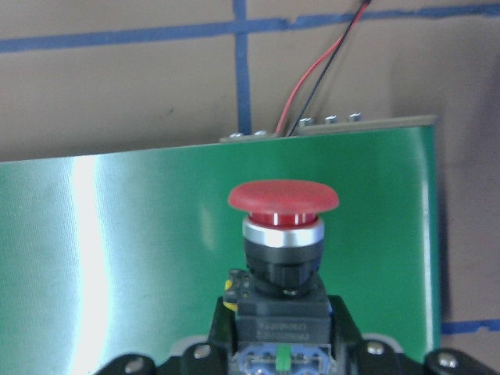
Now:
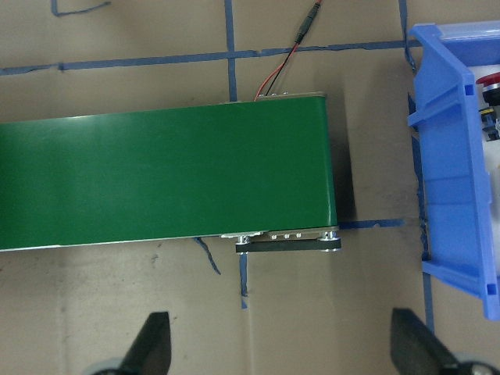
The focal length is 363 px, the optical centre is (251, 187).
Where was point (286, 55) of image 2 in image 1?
[343, 27]
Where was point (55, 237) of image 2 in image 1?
out of view
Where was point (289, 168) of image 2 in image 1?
[359, 270]
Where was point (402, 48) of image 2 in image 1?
out of view
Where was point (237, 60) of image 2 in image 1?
[251, 37]
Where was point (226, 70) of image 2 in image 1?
[232, 57]
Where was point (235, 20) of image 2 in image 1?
out of view
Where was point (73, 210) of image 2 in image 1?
out of view
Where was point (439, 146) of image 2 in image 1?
out of view
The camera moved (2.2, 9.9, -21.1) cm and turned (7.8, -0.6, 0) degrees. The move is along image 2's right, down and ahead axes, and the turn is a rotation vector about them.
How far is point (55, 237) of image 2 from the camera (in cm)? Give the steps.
In image 1: out of view, so can't triangulate
Depth by eye ≈ 41.8 cm
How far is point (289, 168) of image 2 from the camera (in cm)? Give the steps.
In image 1: (359, 270)
Lens distortion: small
With the camera's turn undone = (359, 270) rotated by (-7.8, 0.6, 0) degrees = (368, 324)
Disparity in y = 324 - 168 = 156 px
Pixels from centre = 324 - 187 = 137 px
Depth = (focal length * move down - pixels from centre * move ahead) / disparity = (363 * 9.9 - 137 * (-21.1)) / 156 = (3593.7 - (-2890.7)) / 156 = 6484.4 / 156 = 41.6 cm
